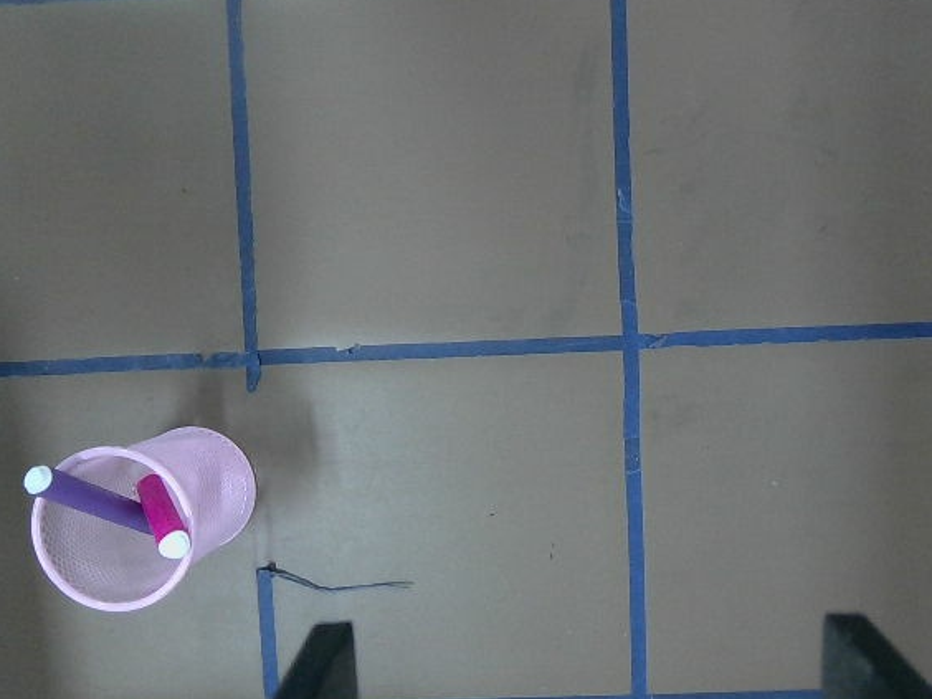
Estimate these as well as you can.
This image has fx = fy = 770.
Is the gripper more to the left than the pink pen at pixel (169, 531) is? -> No
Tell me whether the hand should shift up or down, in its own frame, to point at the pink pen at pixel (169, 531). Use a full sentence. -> In the gripper's frame, pointing straight at the pink pen at pixel (169, 531) requires the gripper to move down.
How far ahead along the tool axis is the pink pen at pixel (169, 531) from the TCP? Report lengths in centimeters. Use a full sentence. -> Counting only the direction the gripper points, the pink pen at pixel (169, 531) is ahead of the jaw tips by 23.0 cm.
